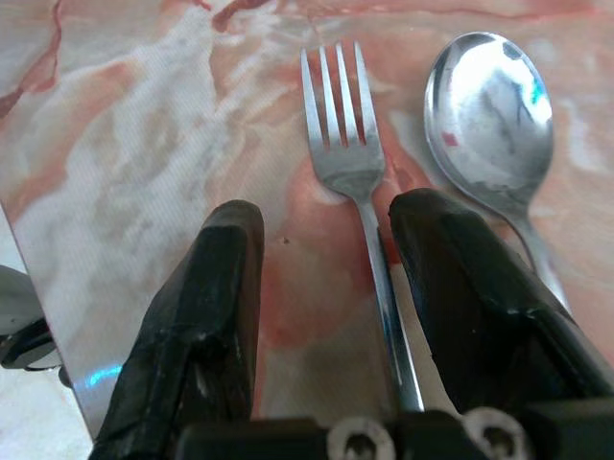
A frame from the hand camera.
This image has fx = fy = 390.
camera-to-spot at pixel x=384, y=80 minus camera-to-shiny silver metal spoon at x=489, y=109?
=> 0.03 m
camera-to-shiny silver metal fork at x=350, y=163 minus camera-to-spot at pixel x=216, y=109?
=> -0.02 m
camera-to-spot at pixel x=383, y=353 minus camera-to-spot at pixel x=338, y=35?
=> -0.06 m
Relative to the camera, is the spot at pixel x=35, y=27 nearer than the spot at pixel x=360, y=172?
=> no
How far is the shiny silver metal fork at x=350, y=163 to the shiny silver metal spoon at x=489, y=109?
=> 0.05 m
